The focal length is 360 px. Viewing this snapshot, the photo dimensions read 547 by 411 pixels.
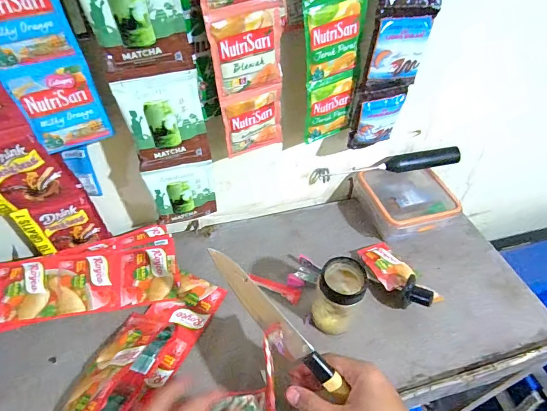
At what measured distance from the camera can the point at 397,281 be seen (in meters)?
0.495

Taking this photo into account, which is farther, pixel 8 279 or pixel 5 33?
pixel 8 279

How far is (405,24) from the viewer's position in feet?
1.281

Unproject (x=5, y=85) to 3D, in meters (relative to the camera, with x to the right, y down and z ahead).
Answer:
(-0.244, -0.109, 0.326)

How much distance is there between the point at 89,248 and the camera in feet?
1.669

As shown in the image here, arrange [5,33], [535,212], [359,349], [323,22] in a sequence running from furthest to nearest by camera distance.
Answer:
[535,212]
[359,349]
[323,22]
[5,33]

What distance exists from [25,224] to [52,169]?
10.3 cm

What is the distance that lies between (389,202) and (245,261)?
239 millimetres

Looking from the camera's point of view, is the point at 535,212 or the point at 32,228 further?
the point at 535,212

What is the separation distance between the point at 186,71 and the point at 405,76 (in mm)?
258

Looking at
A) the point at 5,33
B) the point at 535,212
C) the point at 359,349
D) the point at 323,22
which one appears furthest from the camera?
the point at 535,212

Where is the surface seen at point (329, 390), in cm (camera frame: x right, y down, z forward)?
(5.5, 18.1, 35.1)

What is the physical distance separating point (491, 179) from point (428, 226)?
0.887 m

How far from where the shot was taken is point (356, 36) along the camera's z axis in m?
0.399

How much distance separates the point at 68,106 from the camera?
36.3cm

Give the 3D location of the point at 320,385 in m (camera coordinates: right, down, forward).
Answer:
(0.047, 0.178, 0.356)

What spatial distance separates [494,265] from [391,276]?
16.9 centimetres

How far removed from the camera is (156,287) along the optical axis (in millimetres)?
488

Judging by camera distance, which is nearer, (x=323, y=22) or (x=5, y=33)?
(x=5, y=33)

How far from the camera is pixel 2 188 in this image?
1.279ft

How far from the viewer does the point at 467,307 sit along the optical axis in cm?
48.3

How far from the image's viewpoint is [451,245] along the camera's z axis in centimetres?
55.0

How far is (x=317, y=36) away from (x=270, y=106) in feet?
0.306
